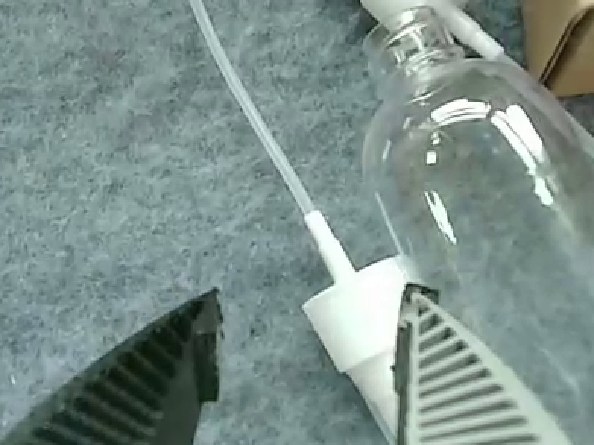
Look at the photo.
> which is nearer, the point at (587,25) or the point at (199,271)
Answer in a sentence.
The nearer one is the point at (587,25).
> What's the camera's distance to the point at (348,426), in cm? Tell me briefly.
Looks like 15.7 centimeters.
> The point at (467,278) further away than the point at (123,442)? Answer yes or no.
yes
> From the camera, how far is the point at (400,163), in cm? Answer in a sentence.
It's roughly 14.3 centimeters from the lens.
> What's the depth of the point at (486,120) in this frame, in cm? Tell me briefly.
About 13.4 centimeters from the camera.
